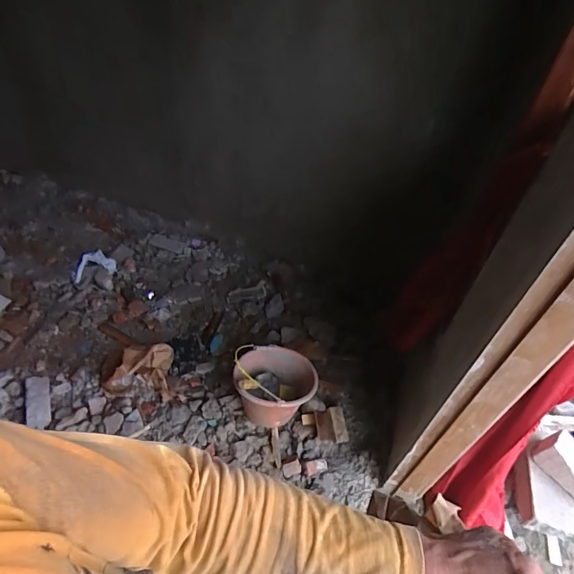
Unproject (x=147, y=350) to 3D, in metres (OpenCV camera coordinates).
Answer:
(-0.538, 0.242, 1.494)

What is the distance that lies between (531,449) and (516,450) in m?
0.507

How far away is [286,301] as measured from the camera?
178.8cm

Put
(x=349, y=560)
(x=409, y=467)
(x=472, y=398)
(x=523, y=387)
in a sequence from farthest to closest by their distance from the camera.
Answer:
(x=409, y=467) → (x=472, y=398) → (x=523, y=387) → (x=349, y=560)

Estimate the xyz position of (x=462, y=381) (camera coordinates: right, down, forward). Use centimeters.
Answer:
(36.6, 19.7, 80.1)

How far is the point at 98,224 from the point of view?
7.159 ft

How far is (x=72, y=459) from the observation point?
262mm

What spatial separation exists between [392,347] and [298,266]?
61.5cm

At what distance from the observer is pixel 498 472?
35.03 inches

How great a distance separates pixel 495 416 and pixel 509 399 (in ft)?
0.209

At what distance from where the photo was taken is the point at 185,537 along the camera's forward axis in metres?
0.303

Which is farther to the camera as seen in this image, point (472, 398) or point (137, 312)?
point (137, 312)

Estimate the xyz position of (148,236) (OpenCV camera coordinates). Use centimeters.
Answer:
(-75.0, -27.3, 210.5)

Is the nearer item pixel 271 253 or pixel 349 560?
pixel 349 560

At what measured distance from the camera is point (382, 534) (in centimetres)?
31.3

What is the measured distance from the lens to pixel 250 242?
2.174 m

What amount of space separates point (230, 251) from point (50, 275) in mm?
889

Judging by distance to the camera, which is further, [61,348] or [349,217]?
[349,217]

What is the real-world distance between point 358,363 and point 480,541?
4.313ft

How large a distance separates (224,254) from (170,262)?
28.6 cm

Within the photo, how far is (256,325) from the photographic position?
5.635 feet

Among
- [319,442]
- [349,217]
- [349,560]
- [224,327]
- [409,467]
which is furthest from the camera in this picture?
[349,217]

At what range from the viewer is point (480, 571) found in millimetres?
289
